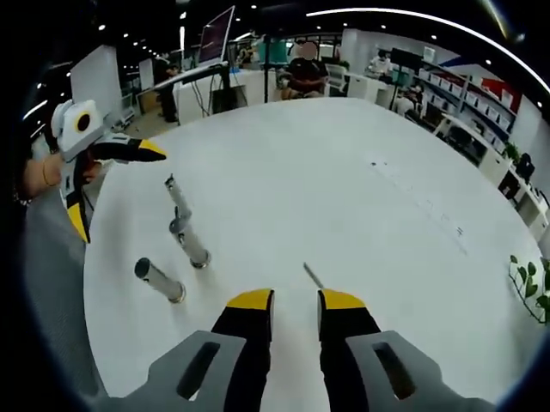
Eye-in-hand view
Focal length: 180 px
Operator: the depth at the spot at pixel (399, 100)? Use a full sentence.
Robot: The spot at pixel (399, 100) lies at roughly 2.704 metres from the camera.
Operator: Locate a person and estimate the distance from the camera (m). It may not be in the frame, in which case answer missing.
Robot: (305, 73), 1.723 metres
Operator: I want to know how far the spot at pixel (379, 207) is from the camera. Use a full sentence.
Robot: The photo places the spot at pixel (379, 207) at a depth of 0.253 metres.
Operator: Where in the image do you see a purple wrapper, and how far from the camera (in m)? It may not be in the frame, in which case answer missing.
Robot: missing
